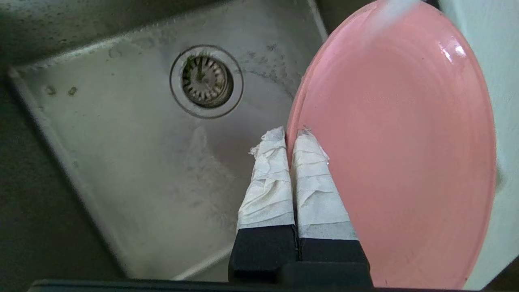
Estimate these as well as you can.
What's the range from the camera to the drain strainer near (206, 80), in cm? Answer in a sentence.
The drain strainer near (206, 80) sits 43.7 cm from the camera.

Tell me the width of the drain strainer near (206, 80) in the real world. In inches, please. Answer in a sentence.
Side to side, the width of the drain strainer near (206, 80) is about 4.6 in.

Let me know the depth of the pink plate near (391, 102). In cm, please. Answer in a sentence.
The pink plate near (391, 102) is at a depth of 17.4 cm.

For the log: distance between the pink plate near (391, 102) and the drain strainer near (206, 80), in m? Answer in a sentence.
The segment joining the pink plate near (391, 102) and the drain strainer near (206, 80) has a length of 0.327 m.

